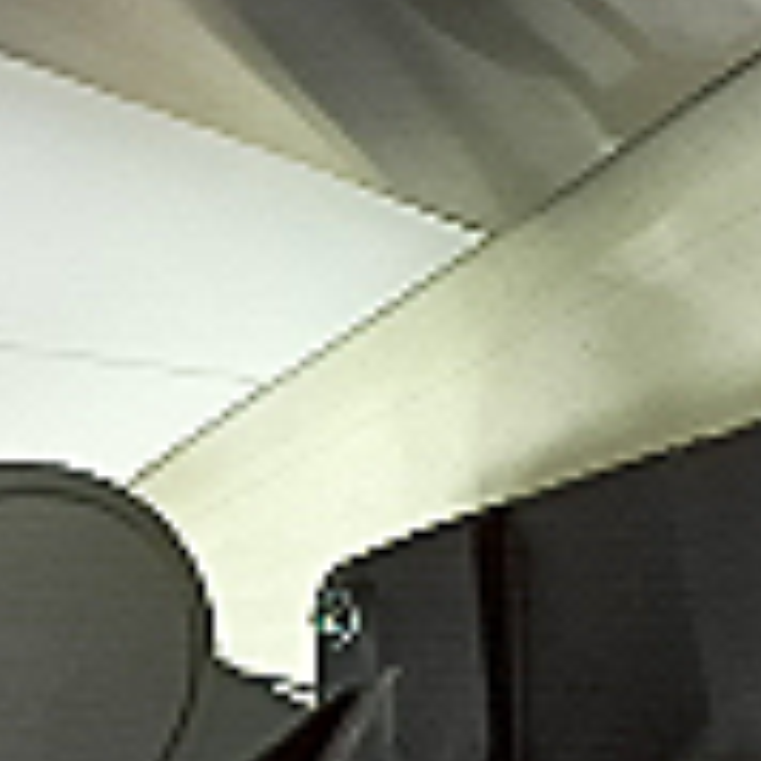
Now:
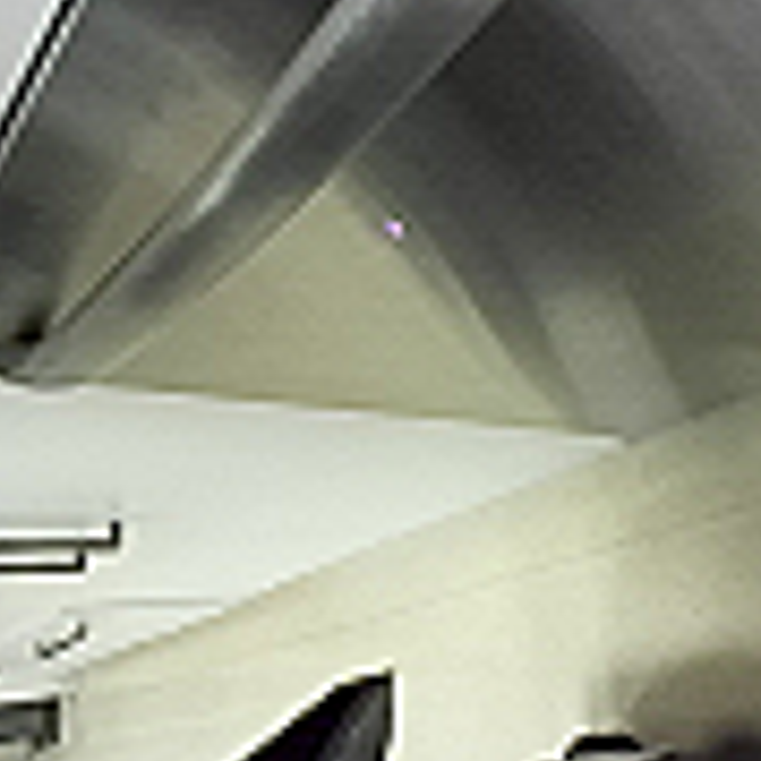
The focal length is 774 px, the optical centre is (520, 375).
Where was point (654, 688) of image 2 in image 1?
[516, 487]
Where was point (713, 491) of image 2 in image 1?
[566, 287]
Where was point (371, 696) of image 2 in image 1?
on the gripper
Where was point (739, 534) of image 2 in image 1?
[589, 322]
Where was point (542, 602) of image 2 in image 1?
[412, 431]
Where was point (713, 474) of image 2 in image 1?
[565, 271]
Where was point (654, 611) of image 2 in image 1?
[514, 414]
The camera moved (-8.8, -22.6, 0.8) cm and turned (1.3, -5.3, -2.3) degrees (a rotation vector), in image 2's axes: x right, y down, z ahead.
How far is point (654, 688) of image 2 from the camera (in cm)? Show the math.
Match in image 1: (516, 487)
Lens distortion: small
Corrected for the turn = (516, 487) rotated by (-1.3, 5.3, 2.3) degrees = (583, 507)
Disparity in y = 507 - 688 = -181 px
Pixels from centre = 507 - 375 = 132 px
Depth = (focal length · move down - pixels from centre · move ahead) / disparity = (774 · (-22.6) - 132 · 0.8) / (-181) = (-17492.4 - 105.6) / (-181) = -17598 / (-181) = 97.2 cm
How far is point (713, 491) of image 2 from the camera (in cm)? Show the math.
Match in image 1: (566, 287)
Lens distortion: small
Corrected for the turn = (566, 287) rotated by (-1.3, 5.3, 2.3) degrees = (641, 307)
Disparity in y = 307 - 491 = -184 px
Pixels from centre = 307 - 375 = -68 px
Depth = (focal length · move down - pixels from centre · move ahead) / disparity = (774 · (-22.6) - (-68) · 0.8) / (-184) = (-17492.4 - (-54.4)) / (-184) = -17438 / (-184) = 94.8 cm
